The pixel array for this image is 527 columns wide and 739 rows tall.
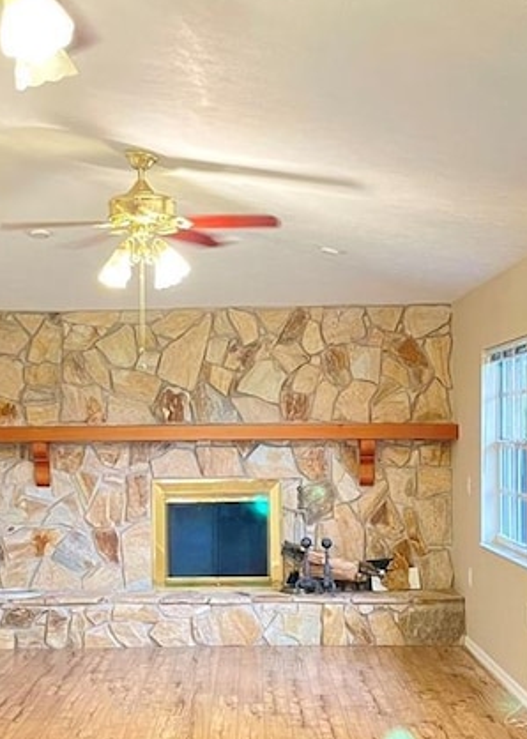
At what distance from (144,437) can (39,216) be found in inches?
79.5

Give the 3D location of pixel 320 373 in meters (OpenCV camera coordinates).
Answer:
(0.41, 0.03, 7.59)

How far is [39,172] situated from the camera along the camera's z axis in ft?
17.0

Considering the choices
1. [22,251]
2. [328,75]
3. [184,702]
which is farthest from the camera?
[22,251]

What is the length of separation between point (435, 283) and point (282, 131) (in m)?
3.11

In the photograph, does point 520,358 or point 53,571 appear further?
point 53,571

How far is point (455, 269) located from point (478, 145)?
8.23 feet

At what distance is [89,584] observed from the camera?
7453 millimetres

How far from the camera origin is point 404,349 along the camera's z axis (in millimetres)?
7612

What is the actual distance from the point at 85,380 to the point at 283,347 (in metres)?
1.46

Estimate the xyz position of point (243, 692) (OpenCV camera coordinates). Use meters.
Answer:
(-0.11, 1.78, 5.75)

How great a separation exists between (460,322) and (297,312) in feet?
3.80

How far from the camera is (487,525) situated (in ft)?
21.6

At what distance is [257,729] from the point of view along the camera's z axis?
501 centimetres

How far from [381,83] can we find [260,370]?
4.32m

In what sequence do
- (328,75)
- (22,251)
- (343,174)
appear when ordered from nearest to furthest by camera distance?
(328,75), (343,174), (22,251)

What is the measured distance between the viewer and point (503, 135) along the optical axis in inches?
145

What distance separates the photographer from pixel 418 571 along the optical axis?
24.5 feet

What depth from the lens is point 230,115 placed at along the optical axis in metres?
3.93

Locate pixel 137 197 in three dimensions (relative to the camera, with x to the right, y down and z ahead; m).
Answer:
(-0.53, -0.71, 4.33)

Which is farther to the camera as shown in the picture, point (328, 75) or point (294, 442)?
point (294, 442)

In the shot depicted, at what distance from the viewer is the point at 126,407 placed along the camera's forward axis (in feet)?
24.8

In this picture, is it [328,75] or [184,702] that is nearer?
[328,75]
